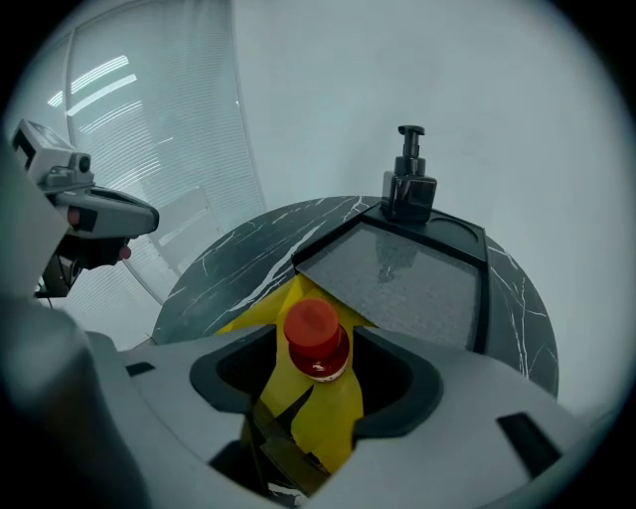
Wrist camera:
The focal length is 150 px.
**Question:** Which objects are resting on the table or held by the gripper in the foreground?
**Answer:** Black pump bottle, dark-framed tray, red-capped container, yellow item

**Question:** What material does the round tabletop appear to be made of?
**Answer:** Marble or a marble-like material

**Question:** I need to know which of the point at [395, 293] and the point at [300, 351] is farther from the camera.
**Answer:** The point at [395, 293] sits farther back.

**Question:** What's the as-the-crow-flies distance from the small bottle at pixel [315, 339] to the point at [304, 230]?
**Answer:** Best guess: 31.6 cm.

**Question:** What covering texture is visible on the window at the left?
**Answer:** The window is covered with fine, closely spaced horizontal lines resembling blinds.

